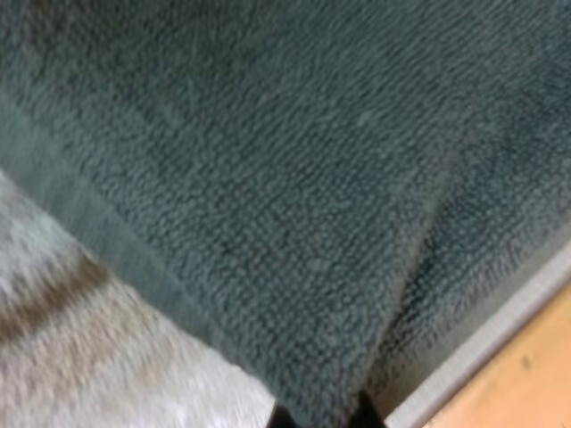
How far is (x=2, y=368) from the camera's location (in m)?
0.142
